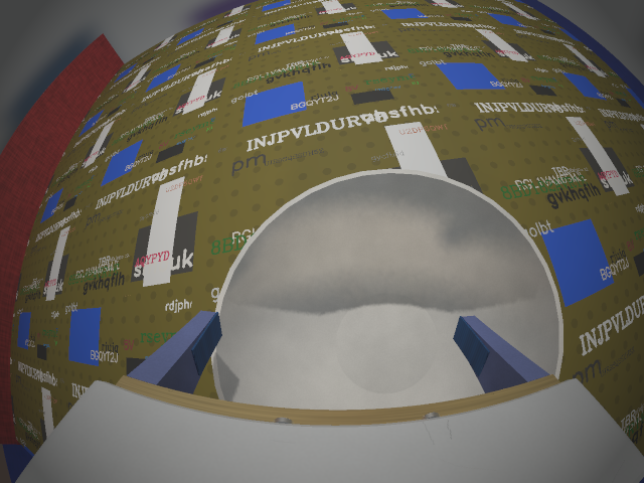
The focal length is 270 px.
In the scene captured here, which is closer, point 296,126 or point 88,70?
point 296,126

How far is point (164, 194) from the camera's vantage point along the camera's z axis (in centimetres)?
26.3

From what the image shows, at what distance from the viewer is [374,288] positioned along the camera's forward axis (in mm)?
178

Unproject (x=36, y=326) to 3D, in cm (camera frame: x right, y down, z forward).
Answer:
(-45.8, 13.7, 23.3)

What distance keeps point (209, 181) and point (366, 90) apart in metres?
0.204

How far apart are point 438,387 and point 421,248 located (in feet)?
0.304

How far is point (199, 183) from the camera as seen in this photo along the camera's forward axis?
0.844 feet

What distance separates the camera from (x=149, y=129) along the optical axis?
33.8 cm

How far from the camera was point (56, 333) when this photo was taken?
0.220 metres

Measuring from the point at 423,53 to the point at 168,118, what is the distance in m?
0.393

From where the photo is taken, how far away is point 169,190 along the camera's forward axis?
264 millimetres

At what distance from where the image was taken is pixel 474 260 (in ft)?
0.474

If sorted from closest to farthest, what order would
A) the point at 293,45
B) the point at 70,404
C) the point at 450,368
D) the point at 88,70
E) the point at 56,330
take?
1. the point at 450,368
2. the point at 70,404
3. the point at 56,330
4. the point at 293,45
5. the point at 88,70

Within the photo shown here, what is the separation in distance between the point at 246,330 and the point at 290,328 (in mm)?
33

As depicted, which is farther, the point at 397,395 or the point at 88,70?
the point at 88,70

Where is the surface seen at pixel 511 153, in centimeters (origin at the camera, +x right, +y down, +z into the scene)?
(18.8, -8.7, 20.7)

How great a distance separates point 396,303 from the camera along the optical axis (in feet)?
0.565
